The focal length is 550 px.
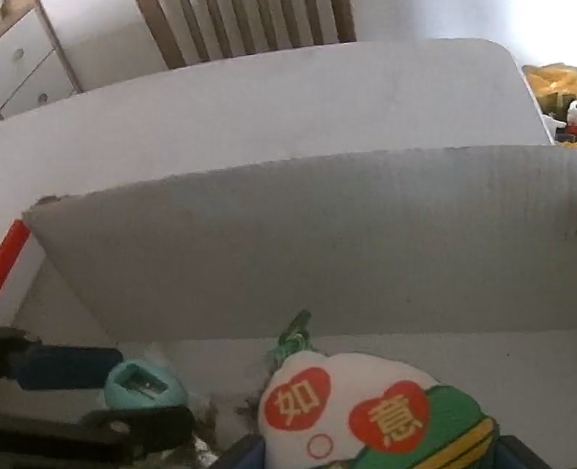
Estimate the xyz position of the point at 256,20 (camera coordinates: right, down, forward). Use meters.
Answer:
(-0.084, -0.473, 1.144)

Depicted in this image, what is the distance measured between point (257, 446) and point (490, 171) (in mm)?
126

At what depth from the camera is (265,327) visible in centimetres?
28.2

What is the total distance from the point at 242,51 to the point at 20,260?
1041 mm

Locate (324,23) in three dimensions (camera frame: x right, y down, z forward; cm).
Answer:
(6.1, -45.6, 111.1)

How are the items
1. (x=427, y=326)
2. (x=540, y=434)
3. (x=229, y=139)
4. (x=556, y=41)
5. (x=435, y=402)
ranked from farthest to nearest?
(x=556, y=41)
(x=229, y=139)
(x=427, y=326)
(x=540, y=434)
(x=435, y=402)

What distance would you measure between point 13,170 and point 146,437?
1.546ft

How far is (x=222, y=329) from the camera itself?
0.949 feet

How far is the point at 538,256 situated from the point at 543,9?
1096 mm

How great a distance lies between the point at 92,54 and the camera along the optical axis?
51.62 inches

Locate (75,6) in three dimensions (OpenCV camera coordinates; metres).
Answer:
(-0.550, -0.580, 1.215)

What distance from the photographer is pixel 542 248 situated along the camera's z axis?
0.674ft

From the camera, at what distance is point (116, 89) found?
23.24 inches

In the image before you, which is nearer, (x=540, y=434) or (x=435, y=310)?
(x=540, y=434)

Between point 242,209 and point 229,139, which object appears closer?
point 242,209

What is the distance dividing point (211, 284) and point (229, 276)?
0.039 ft

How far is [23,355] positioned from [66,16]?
129.4cm

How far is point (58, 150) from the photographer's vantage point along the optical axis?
536mm

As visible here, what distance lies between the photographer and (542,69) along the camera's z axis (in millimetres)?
1151

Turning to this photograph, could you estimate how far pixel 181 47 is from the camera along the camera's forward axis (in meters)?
1.182

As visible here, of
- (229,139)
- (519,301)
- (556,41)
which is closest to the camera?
(519,301)

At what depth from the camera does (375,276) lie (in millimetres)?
239

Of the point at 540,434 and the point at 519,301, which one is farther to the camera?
the point at 519,301
